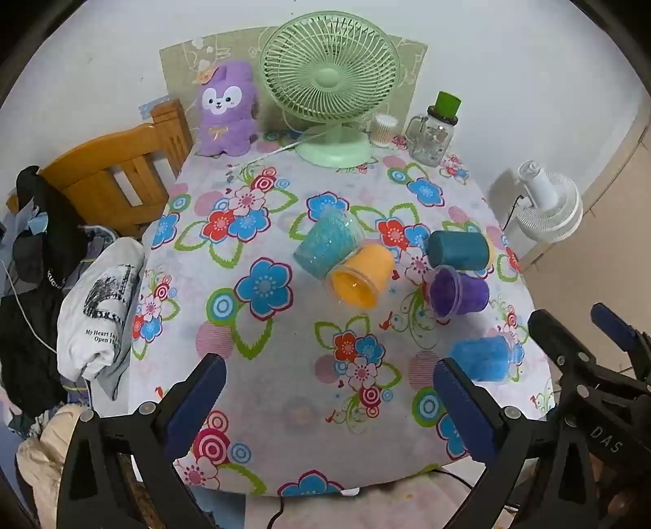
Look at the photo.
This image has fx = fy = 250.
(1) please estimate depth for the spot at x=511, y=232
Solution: 1.042 m
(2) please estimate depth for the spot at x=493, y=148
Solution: 0.603 m
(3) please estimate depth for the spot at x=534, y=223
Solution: 0.604 m
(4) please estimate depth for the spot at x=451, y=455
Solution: 0.255 m
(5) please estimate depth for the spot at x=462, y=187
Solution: 0.501 m
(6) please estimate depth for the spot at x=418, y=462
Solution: 0.252 m
